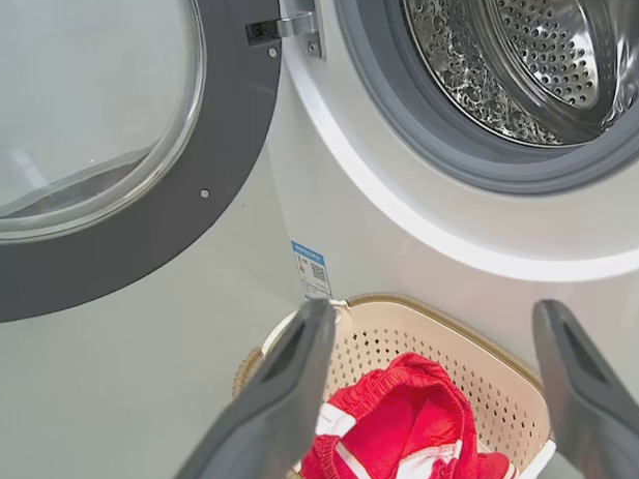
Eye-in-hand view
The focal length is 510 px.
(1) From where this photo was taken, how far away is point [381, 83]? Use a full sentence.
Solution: Point [381, 83] has a depth from the camera of 48.0 centimetres.
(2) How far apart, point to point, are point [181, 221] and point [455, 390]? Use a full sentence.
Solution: distance from point [181, 221] to point [455, 390] is roughly 29.8 centimetres
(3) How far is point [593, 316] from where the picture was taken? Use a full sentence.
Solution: By my estimate, point [593, 316] is 39.2 centimetres from the camera.
